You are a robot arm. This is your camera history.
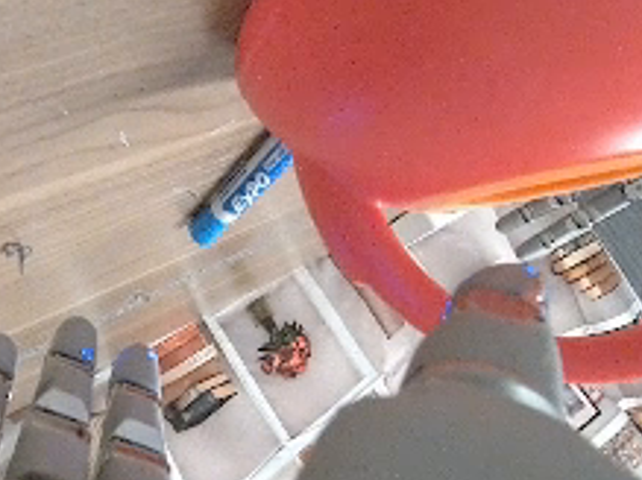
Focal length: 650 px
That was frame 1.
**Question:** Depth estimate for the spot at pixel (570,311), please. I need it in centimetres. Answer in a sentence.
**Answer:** That's 132.1 cm.

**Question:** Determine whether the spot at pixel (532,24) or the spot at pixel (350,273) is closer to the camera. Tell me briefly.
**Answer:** the spot at pixel (532,24)

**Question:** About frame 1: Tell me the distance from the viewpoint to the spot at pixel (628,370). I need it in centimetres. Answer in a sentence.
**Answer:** The depth is 21.4 cm.

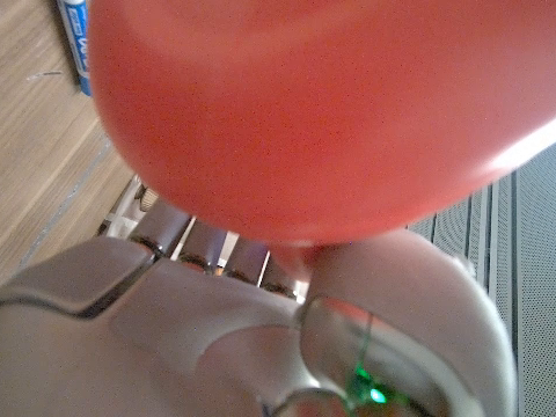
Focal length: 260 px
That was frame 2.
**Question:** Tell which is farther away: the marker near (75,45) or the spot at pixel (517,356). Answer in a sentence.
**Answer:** The spot at pixel (517,356) is farther.

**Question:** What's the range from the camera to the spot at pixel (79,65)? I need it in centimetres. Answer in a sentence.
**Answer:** I'd say 21.7 cm.

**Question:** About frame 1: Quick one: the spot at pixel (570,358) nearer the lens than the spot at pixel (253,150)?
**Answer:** Yes

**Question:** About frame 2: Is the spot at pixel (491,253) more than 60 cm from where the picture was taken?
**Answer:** Yes

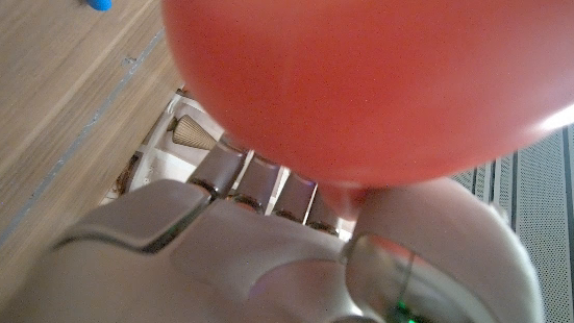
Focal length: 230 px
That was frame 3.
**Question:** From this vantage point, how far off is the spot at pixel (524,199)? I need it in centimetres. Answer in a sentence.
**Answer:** It's 113.5 cm away.

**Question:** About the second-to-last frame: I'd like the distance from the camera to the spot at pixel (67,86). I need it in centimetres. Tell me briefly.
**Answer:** 23.1 cm.

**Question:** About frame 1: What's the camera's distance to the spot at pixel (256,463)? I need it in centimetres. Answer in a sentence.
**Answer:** Its depth is about 83.4 cm.

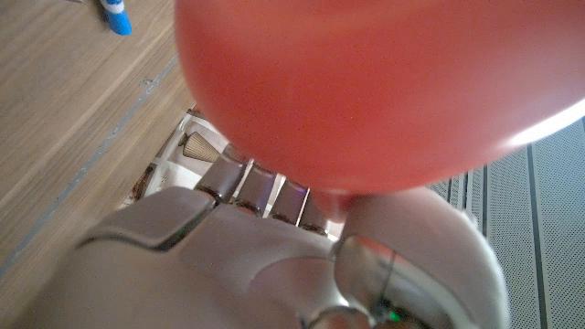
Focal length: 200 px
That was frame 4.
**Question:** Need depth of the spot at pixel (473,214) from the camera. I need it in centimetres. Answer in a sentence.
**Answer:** The depth is 127.6 cm.

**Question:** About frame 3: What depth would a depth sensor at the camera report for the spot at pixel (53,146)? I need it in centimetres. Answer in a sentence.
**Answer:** The camera is 29.0 cm from the spot at pixel (53,146).

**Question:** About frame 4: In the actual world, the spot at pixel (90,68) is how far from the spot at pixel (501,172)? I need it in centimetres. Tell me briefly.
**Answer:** About 181.6 cm, straight-line.

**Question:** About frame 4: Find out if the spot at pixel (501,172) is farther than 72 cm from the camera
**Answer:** Yes

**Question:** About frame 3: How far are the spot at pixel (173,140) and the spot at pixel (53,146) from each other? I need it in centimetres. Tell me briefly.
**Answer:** 32.8 cm

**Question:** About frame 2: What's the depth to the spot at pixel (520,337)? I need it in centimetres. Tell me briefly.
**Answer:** Around 119.0 cm.

